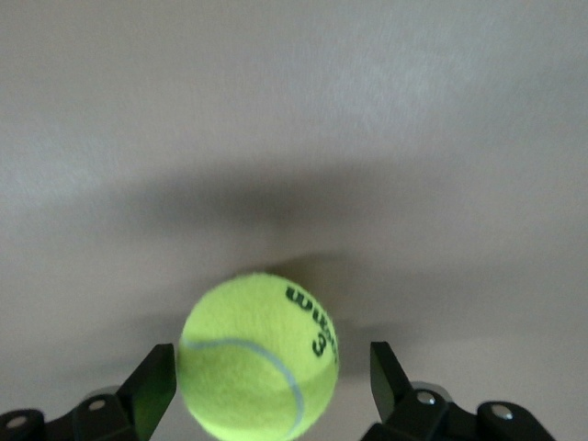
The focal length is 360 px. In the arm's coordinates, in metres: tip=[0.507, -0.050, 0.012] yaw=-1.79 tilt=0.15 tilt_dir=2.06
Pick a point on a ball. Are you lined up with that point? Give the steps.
Ball: pixel (259, 356)
Spot straight below the gripper: (272, 351)
Offset right in the image ≈ 0.002 m
Offset up in the image ≈ 0.022 m
Image right, in the arm's axes = (cos(yaw), sin(yaw)) = (cos(-1.79), sin(-1.79)) = (-0.217, -0.976)
Image up, in the arm's axes = (-sin(yaw), cos(yaw)) = (0.976, -0.217)
Move = offset right × image right + offset up × image up = 0.002 × (-0.217, -0.976) + 0.022 × (0.976, -0.217) = (0.021, -0.007) m
Target = tip + move = (0.507, -0.050) + (0.021, -0.007) = (0.528, -0.057) m
Length of the move = √(0.021² + (-0.007)²) = 0.022 m
Lined up (within 0.02 m)? 0.022 ≥ 0.02, so no
